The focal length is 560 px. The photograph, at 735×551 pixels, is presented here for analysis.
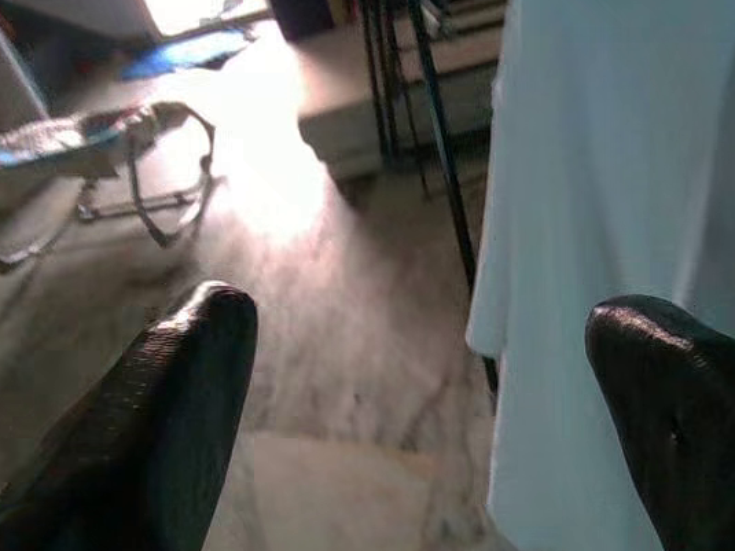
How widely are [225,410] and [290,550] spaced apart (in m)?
0.807

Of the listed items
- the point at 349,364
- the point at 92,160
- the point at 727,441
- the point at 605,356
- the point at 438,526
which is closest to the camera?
the point at 727,441

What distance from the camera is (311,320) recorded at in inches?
42.93

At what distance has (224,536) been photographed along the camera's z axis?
0.827 m

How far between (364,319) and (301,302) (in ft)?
0.499

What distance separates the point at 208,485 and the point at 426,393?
2.821ft

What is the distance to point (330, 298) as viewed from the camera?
1123 mm

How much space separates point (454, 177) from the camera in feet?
2.491

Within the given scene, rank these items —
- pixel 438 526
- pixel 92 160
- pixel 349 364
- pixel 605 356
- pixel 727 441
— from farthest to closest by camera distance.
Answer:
pixel 92 160, pixel 349 364, pixel 438 526, pixel 605 356, pixel 727 441

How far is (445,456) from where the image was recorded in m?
0.832

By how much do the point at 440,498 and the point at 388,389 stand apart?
20.3 centimetres

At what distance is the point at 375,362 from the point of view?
980 millimetres

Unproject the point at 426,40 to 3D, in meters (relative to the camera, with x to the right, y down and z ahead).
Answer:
(0.073, -0.288, 0.683)

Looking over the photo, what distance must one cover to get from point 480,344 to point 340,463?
18.24 inches

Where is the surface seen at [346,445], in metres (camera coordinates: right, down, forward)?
(-0.032, 0.271, 0.881)

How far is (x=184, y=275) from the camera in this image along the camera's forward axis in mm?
1292

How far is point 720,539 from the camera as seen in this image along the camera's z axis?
0.205 ft

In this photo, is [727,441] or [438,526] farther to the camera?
[438,526]

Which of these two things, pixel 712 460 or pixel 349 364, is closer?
pixel 712 460

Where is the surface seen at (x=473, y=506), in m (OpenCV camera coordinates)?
(0.150, 0.326, 0.773)

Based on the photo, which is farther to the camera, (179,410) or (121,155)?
(121,155)

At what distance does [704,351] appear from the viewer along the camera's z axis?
69mm
